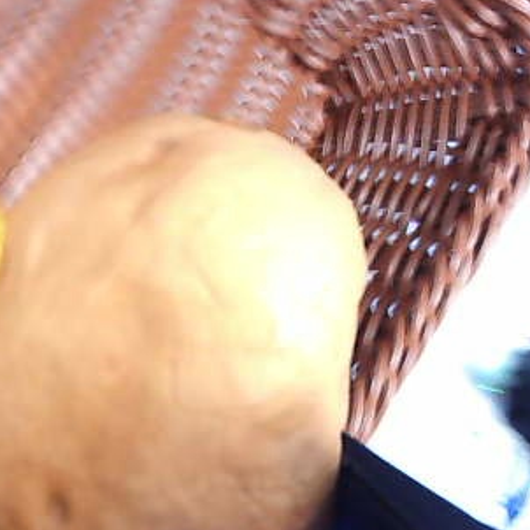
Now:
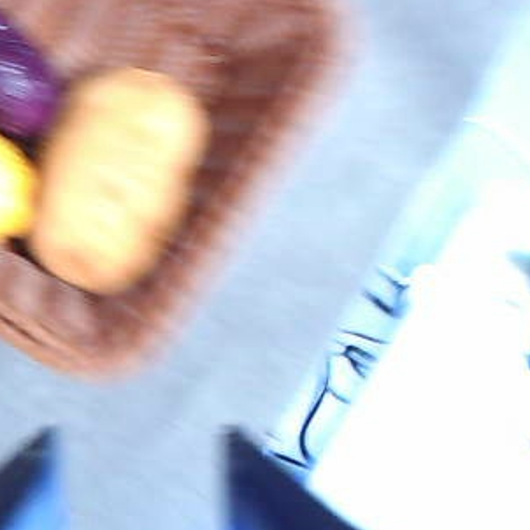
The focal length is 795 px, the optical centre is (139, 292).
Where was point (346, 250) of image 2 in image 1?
hidden
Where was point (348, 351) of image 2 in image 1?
hidden
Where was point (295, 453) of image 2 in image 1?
out of view
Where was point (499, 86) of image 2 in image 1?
hidden
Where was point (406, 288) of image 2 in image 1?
hidden
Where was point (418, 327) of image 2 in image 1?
hidden
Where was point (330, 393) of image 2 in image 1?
out of view
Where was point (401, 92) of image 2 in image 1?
hidden
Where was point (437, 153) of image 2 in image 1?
hidden
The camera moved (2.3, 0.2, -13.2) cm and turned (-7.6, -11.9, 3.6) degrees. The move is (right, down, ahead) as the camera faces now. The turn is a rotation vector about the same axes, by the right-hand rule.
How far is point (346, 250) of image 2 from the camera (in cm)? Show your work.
In image 1: hidden, so can't triangulate
Estimated depth ≈ 49.2 cm
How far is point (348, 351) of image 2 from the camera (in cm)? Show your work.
In image 1: hidden, so can't triangulate
Estimated depth ≈ 47.7 cm
